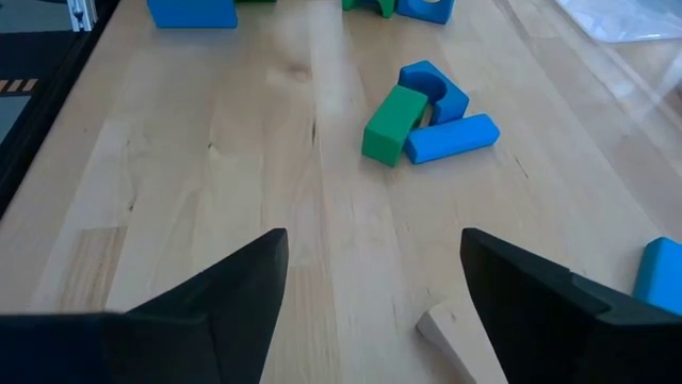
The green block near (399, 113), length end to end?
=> About 6.7 cm, I think.
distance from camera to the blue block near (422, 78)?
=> It's roughly 30.1 cm from the lens.
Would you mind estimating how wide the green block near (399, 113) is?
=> About 3.0 cm, judging by the image.
